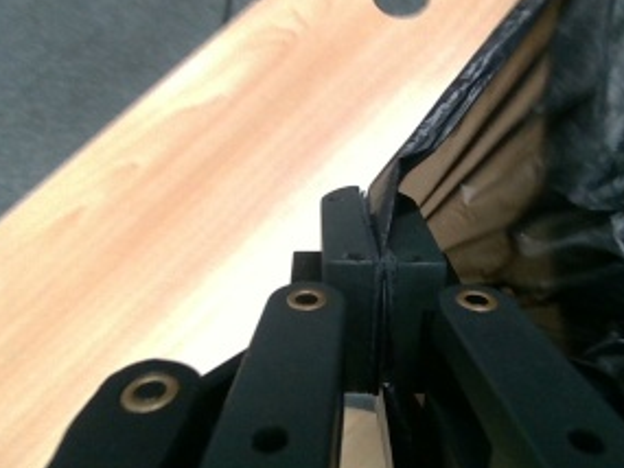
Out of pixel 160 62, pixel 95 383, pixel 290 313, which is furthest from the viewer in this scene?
pixel 160 62

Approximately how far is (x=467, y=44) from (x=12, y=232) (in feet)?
1.258

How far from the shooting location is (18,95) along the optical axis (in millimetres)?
1139

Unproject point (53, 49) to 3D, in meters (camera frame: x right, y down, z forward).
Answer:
(-0.623, -0.447, 1.170)

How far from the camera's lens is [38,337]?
1.113 ft

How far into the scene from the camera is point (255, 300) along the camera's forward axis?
1.101ft

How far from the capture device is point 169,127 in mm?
379

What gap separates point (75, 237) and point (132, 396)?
334 mm

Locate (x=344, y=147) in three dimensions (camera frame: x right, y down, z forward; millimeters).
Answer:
(25, -66, 364)

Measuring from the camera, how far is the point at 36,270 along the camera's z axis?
0.353 meters

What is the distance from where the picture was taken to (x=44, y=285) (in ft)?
1.147

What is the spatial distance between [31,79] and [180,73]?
967mm

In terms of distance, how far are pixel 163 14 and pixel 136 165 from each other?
0.972 meters

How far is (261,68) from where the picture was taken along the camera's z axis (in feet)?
1.274

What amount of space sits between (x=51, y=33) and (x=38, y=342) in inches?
43.70

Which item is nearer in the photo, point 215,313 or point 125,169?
point 215,313

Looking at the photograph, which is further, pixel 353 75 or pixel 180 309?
pixel 353 75

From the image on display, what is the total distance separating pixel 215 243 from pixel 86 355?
4.58 inches

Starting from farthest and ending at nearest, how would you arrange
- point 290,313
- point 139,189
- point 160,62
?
point 160,62 > point 139,189 > point 290,313

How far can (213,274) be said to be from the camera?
34.3 cm

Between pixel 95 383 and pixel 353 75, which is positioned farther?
pixel 353 75

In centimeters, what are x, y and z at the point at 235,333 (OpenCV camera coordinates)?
(-5.2, 6.9, 33.0)

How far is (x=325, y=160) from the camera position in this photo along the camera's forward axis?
36.2 centimetres
